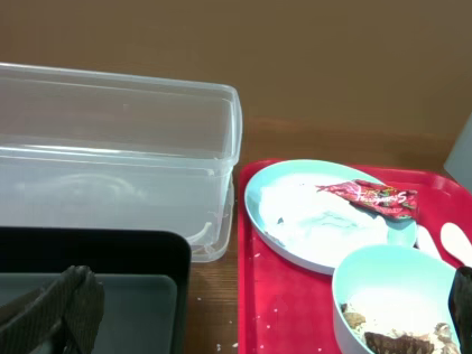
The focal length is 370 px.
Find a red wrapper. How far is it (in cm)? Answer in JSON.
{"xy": [383, 199], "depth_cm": 41.0}
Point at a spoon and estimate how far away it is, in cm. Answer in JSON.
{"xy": [453, 239], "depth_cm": 38.6}
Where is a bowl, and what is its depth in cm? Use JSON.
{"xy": [389, 272], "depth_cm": 31.0}
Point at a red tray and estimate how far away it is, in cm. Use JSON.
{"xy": [284, 291], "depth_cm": 30.7}
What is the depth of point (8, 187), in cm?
31.0
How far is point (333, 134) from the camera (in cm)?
60.3
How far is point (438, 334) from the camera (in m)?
0.274
